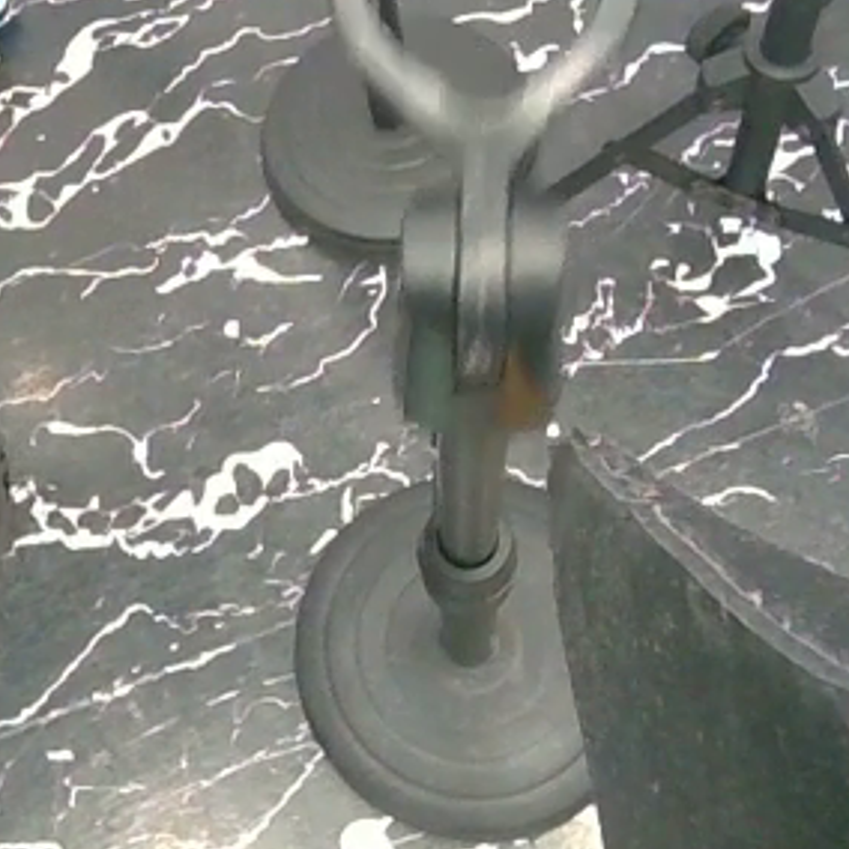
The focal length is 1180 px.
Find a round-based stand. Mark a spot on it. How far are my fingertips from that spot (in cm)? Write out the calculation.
Where the fingertips would meet: pixel (273, 458), depth: about 14.9 cm
Round-based stand: pixel (458, 751), depth: about 37.3 cm
Forward = object depth - fingertip depth = 37.3 - 14.9 = 22.4 cm
Right of the fingertips: about 5.7 cm
Down from the fingertips: about 12.4 cm
Total distance = sqrt(forward^2 + right^2 + down^2) = sqrt(22.4^2 + 5.7^2 + 12.4^2) = 26.2 cm
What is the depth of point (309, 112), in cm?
47.2
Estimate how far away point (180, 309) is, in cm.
46.1
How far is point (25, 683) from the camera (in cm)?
41.0
